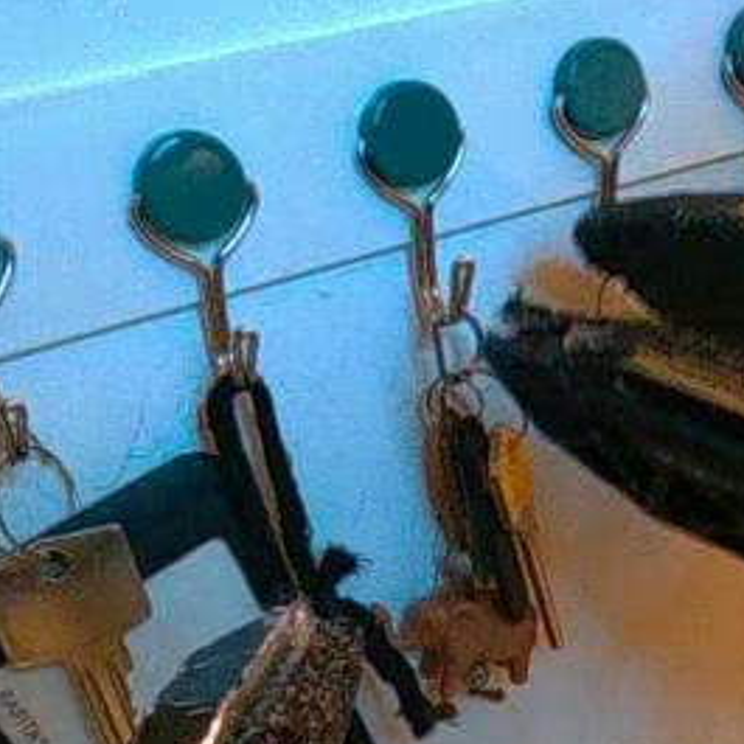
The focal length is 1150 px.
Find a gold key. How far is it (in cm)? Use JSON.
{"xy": [65, 596], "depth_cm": 19.6}
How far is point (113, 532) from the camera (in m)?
0.20
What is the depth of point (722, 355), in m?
0.20
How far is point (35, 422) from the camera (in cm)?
19.6
